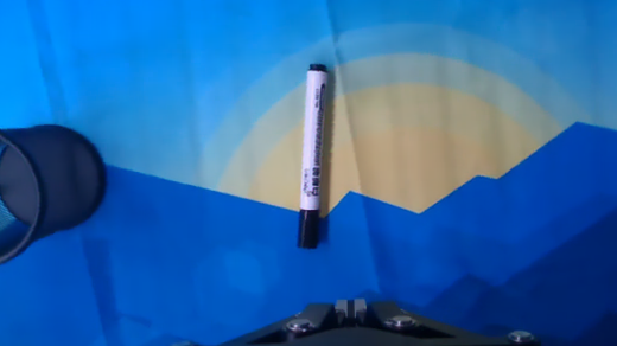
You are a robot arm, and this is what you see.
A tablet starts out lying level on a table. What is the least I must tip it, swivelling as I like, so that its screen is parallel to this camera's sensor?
about 7°
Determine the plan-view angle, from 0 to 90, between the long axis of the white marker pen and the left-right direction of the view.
about 87°
